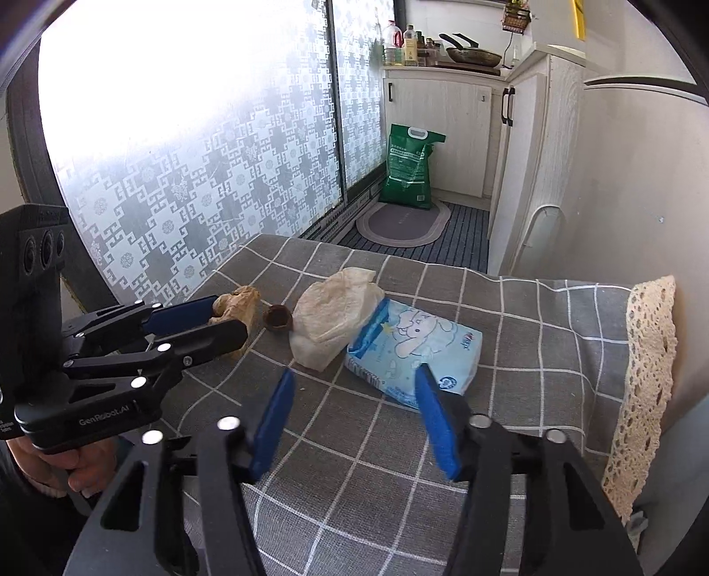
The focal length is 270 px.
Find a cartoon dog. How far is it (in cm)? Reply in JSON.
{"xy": [423, 329], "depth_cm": 16.3}
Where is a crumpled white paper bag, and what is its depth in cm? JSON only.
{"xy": [335, 317], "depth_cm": 17.2}
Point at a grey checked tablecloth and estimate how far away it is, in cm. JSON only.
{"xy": [509, 354], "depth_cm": 15.5}
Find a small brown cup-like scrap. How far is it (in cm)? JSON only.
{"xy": [278, 319], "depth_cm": 19.2}
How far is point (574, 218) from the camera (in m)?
0.34
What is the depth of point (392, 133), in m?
1.15
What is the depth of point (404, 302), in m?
0.19
